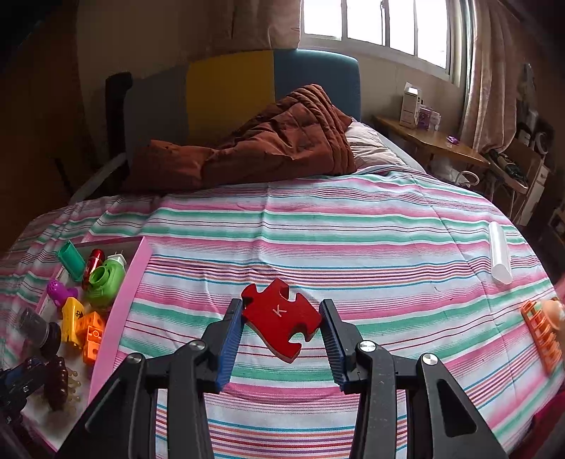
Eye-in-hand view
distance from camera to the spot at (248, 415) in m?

Roughly 0.137 m.

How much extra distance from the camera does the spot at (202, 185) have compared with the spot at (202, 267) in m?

Roughly 0.122 m.

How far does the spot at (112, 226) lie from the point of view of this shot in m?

Roughly 0.324 m.

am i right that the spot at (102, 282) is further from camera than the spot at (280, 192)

No.

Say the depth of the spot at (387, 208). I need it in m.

Roughly 0.342 m.

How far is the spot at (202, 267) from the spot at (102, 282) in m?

Roughly 0.129 m.

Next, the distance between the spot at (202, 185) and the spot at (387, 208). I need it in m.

Roughly 0.338 m.

